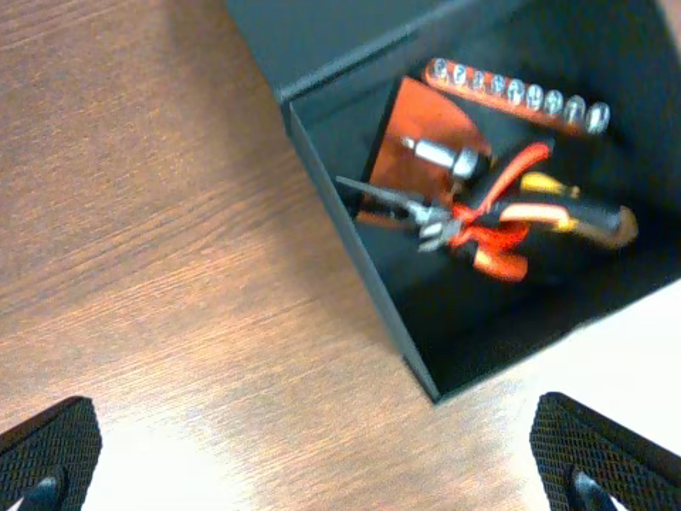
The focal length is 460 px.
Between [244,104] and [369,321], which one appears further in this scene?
[369,321]

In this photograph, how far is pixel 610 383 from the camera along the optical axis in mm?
348

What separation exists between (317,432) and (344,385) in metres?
0.040

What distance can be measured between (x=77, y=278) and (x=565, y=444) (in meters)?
0.320

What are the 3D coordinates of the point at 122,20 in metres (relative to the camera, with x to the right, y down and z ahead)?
(-0.145, -0.156, 0.298)

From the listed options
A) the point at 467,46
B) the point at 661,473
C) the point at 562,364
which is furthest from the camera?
the point at 562,364

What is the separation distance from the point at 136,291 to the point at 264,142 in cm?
13.7

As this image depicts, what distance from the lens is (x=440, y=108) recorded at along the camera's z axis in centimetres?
30.8

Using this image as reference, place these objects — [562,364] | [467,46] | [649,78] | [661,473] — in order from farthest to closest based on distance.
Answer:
[562,364], [467,46], [649,78], [661,473]

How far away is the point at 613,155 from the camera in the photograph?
1.050ft

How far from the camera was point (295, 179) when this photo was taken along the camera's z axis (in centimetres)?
31.7

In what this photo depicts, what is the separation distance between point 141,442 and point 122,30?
0.287 m

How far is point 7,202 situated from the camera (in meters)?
0.304

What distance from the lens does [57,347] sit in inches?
12.44

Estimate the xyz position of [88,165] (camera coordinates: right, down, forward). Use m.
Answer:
(-0.172, -0.062, 0.306)

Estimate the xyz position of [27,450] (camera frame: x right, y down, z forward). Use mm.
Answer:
(-50, 31, 70)

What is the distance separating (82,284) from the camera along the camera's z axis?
1.027 ft

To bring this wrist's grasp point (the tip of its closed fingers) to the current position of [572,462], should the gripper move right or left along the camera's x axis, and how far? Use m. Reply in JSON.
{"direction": "right", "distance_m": 0.047}

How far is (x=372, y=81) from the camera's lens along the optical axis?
11.09 inches

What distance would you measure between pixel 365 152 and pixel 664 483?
0.273m

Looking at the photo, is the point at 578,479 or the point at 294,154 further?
the point at 294,154

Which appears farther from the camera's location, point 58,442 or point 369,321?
point 369,321

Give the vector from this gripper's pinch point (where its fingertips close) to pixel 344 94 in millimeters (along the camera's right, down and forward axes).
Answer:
(7, -130, 181)

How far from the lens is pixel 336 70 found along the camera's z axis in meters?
0.232

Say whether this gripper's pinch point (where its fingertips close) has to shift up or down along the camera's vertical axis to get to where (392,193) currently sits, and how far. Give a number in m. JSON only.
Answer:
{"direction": "up", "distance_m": 0.073}

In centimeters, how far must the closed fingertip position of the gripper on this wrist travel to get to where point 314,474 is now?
27.6

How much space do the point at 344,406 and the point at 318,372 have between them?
32 millimetres
